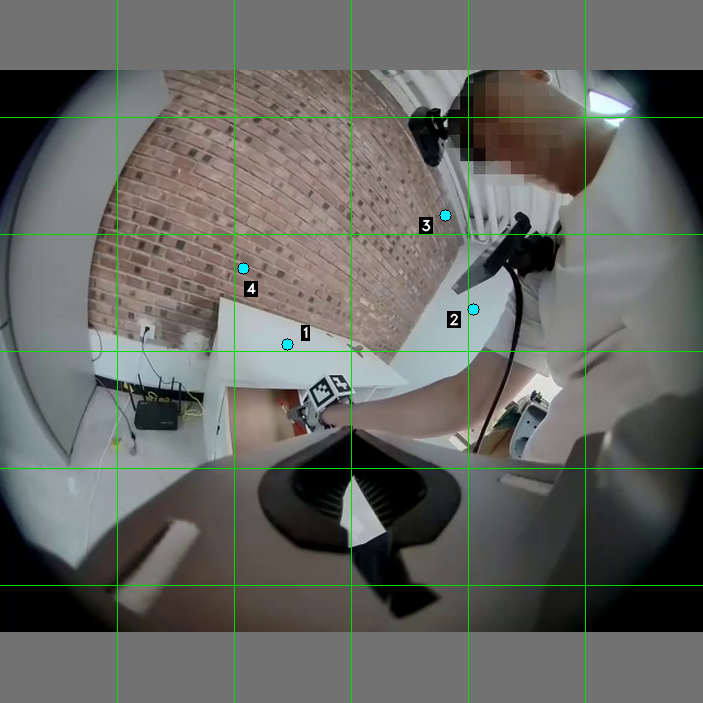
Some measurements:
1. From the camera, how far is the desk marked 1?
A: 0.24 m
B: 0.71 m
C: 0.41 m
B: 0.71 m
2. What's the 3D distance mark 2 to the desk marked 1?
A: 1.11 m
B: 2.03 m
B: 2.03 m
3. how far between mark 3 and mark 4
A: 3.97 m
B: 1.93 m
B: 1.93 m
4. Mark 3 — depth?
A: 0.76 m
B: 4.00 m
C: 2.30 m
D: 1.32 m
D: 1.32 m
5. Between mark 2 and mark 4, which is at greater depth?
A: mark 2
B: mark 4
A: mark 2
